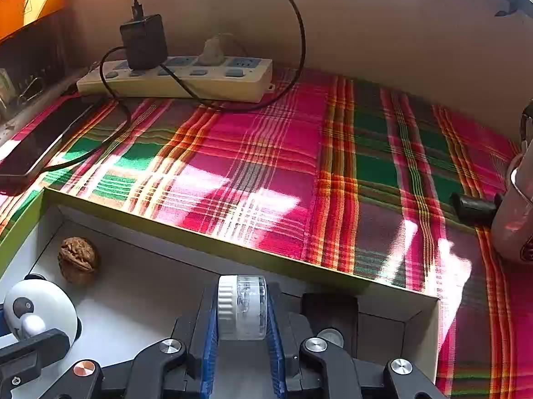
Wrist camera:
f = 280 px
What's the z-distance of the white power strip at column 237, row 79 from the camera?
roughly 261 mm

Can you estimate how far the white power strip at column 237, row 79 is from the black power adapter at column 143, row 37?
roughly 132 mm

